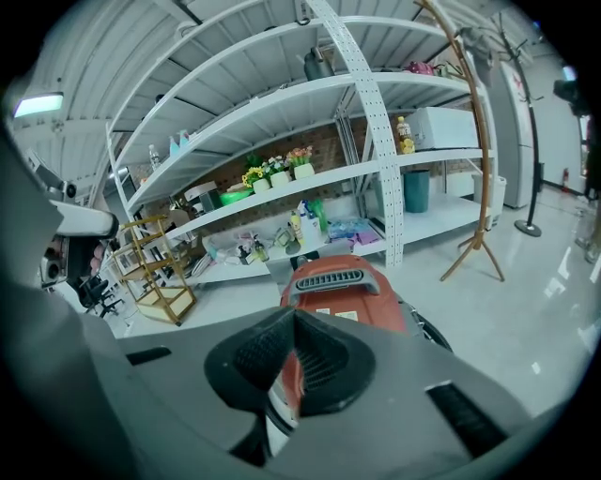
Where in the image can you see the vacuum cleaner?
[343,287]

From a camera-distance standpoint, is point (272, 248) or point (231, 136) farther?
point (272, 248)

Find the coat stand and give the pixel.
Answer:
(485, 152)

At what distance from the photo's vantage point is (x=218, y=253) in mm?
1129

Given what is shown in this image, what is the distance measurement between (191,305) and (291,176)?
1363 millimetres

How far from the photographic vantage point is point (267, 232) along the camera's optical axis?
1.45 metres

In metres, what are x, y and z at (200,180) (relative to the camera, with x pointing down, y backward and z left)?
(-0.649, -1.312, 1.051)

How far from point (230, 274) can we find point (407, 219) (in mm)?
1293

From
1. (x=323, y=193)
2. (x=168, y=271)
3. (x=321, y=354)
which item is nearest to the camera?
(x=321, y=354)

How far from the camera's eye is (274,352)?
7.7 centimetres

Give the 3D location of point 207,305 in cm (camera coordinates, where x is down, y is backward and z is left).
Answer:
(53.4, -99.4, 73.7)

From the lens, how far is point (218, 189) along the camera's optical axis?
134.3 centimetres

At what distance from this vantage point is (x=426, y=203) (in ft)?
2.63

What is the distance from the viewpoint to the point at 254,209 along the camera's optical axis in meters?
1.42

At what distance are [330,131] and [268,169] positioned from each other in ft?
2.29

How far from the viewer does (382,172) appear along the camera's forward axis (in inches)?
22.37

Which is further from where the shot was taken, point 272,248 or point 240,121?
point 272,248

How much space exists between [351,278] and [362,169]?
580 millimetres

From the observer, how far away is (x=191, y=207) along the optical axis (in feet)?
2.70
